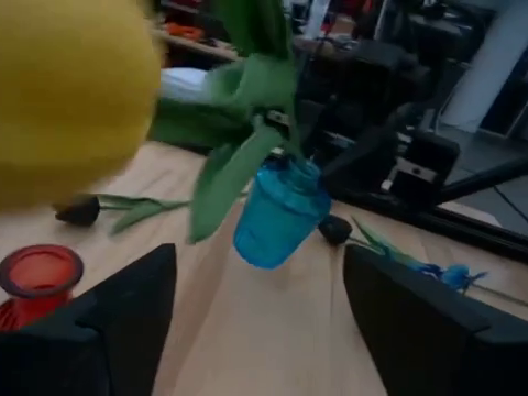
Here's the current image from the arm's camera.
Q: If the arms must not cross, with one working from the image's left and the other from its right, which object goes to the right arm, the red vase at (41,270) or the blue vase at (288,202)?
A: the blue vase
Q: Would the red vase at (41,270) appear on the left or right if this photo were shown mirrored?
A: right
